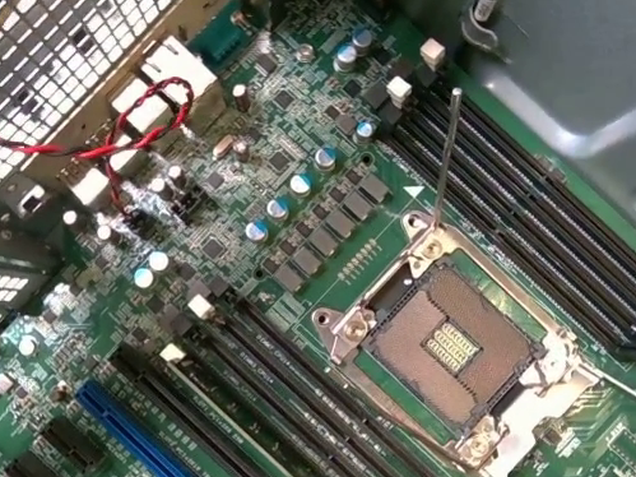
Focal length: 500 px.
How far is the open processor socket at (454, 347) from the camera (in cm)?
21.1
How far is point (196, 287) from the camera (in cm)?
20.7
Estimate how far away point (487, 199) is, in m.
0.21
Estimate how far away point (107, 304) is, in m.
0.21
